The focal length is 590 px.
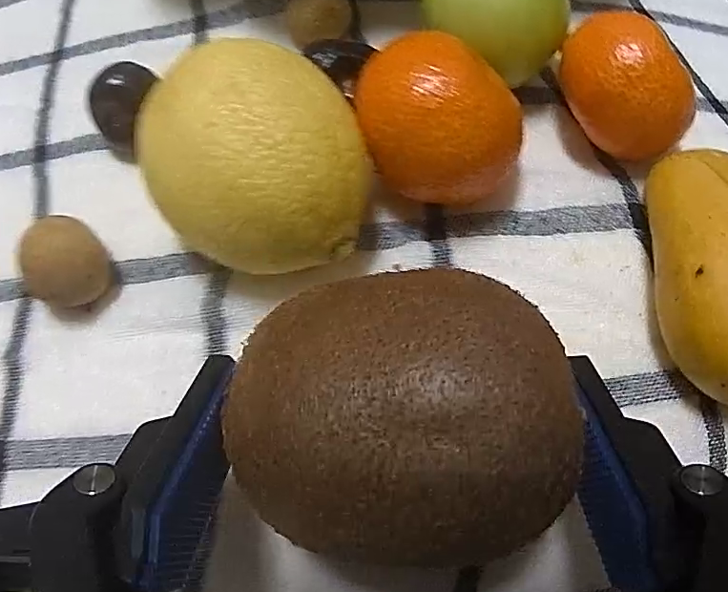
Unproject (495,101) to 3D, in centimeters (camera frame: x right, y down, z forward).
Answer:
(3.3, -4.8, 13.8)

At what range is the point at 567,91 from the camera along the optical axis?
0.154m

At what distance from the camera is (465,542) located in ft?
0.266

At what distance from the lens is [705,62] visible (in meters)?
0.188

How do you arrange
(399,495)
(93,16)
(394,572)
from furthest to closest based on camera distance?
(93,16)
(394,572)
(399,495)

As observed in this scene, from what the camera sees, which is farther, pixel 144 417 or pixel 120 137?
pixel 120 137

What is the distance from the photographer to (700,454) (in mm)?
128

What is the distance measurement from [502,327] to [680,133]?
10.7 centimetres

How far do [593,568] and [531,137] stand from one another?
0.126 metres

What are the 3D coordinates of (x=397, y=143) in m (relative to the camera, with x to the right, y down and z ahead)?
(0.008, -0.036, 0.137)

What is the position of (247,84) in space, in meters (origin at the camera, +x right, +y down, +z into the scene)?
(-0.026, -0.045, 0.120)

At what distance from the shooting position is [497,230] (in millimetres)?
160

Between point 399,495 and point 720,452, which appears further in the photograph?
point 720,452

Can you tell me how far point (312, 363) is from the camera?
8.8 centimetres

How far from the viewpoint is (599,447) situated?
8.8cm

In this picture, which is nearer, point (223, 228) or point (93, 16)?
point (223, 228)

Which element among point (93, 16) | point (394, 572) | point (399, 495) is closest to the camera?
point (399, 495)

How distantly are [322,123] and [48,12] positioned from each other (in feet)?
0.602

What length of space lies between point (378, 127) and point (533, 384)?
3.10 inches

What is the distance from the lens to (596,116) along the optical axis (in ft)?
0.489

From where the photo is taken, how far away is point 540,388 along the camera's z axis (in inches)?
3.33

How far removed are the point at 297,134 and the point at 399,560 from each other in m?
0.085

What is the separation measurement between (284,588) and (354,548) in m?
0.048
